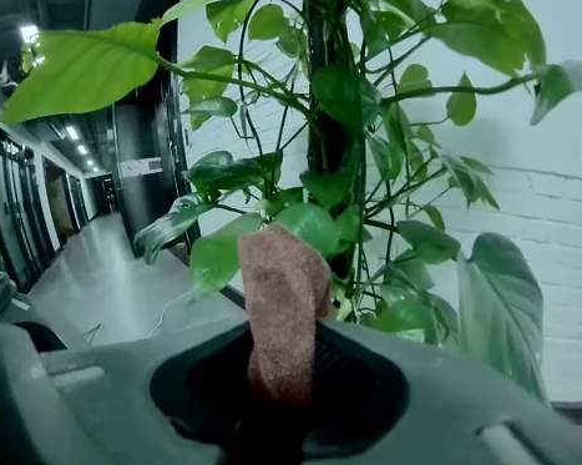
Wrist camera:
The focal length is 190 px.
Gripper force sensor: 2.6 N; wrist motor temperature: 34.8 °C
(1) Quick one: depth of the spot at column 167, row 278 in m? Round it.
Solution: The camera is 2.0 m from the spot at column 167, row 278.
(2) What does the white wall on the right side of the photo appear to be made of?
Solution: Painted brick
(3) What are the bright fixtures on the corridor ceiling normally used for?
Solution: They are normally used to illuminate an indoor space.
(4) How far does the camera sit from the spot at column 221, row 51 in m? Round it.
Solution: Roughly 0.2 m from the viewpoint.
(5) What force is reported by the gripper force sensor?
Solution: The gripper force sensor reports a force of 2.6 N.
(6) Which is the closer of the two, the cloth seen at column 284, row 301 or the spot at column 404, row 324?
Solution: The cloth seen at column 284, row 301, it seems.
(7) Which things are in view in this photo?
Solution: A gripper, a brown fuzzy item, a leafy plant, a white wall, a corridor and ceiling lights
